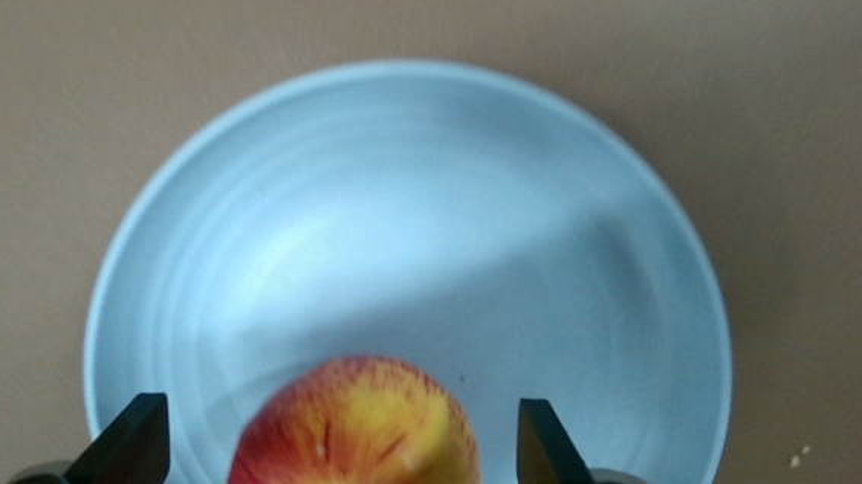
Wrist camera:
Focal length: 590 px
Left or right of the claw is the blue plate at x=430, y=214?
To center on the blue plate at x=430, y=214, the arm must translate right.
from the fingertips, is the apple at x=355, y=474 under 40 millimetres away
Yes
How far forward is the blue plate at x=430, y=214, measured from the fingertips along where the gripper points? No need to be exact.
Only counting the approach direction, the blue plate at x=430, y=214 is forward of the fingertip plane by 4 centimetres.
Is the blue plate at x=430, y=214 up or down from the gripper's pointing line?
In the end effector's frame, pointing straight at the blue plate at x=430, y=214 requires the gripper to move up.
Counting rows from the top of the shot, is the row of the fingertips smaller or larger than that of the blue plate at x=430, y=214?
The row number is larger for the fingertips.
